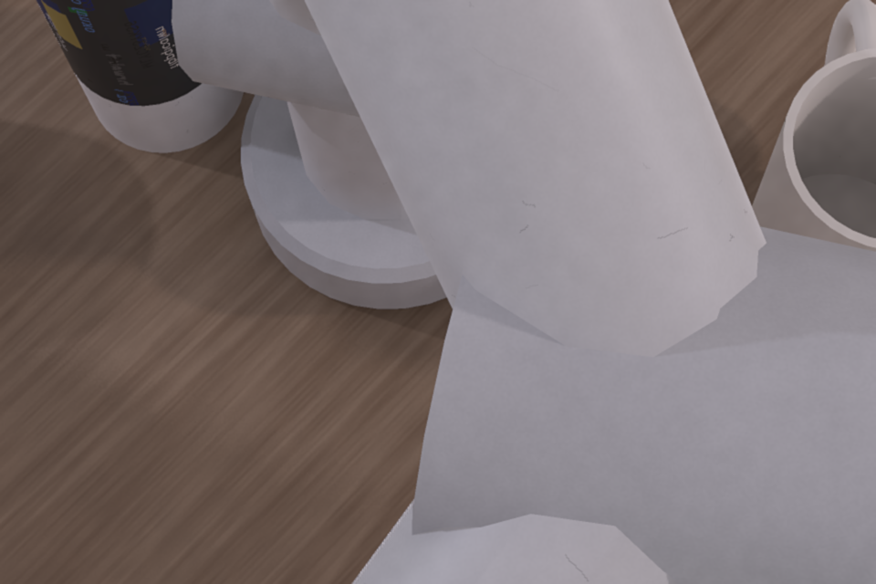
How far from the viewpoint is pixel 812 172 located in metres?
0.599

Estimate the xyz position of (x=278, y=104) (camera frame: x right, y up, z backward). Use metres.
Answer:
(-0.057, 0.067, -0.585)

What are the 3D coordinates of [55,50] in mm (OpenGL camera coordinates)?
(-149, 94, -635)

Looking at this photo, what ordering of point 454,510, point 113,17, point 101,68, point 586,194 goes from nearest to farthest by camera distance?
point 586,194
point 454,510
point 113,17
point 101,68

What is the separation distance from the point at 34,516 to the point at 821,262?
1.148 feet

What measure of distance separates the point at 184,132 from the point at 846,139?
239 millimetres

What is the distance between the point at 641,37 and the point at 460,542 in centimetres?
9.9

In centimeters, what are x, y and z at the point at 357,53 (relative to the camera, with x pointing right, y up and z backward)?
(-1.4, 4.2, -28.7)

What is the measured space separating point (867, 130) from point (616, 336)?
30.4cm

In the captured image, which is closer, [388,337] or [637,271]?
[637,271]

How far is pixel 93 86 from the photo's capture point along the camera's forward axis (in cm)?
57.6

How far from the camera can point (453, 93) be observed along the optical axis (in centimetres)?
27.9

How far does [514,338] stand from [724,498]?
4.7 centimetres

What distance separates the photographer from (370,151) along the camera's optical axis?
1.691 feet

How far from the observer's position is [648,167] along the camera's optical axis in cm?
28.6

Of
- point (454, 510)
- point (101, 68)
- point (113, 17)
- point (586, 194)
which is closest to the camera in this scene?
point (586, 194)

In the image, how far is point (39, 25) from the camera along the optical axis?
0.639 metres

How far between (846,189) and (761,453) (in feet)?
1.082

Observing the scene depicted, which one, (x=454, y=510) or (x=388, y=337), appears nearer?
(x=454, y=510)

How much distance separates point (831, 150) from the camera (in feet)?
1.909

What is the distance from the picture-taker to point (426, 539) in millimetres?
312

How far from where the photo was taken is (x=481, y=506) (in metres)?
0.304
